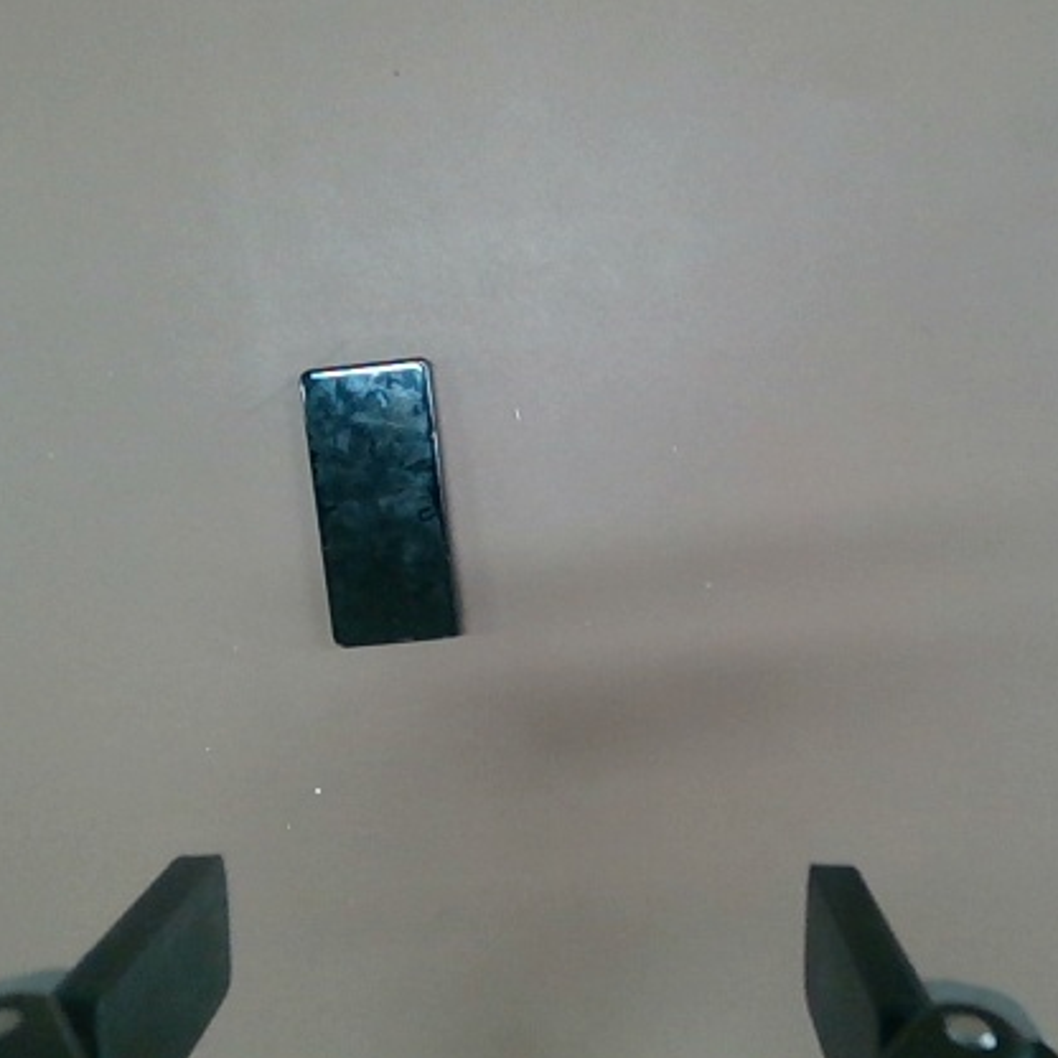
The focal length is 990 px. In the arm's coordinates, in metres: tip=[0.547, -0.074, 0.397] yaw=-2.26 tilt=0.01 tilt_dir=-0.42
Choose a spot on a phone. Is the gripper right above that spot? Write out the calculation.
Phone: pixel (372, 420)
Going straight down, the gripper lands at: (566, 555)
Gap right in the picture ≈ -0.106 m
Gap up in the picture ≈ 0.077 m
Picture right, in the arm's axes = (cos(yaw), sin(yaw)) = (cos(-2.26), sin(-2.26)) = (-0.636, -0.772)
Picture up, in the arm's axes = (-sin(yaw), cos(yaw)) = (0.772, -0.636)
Move = gap right × picture right + gap up × picture up = -0.106 × (-0.636, -0.772) + 0.077 × (0.772, -0.636) = (0.127, 0.033) m
Goal = tip + move = (0.547, -0.074) + (0.127, 0.033) = (0.674, -0.041) m
Length of the move = √(0.127² + 0.033²) = 0.131 m
Lined up (within 0.02 m)? 0.131 ≥ 0.02, so no
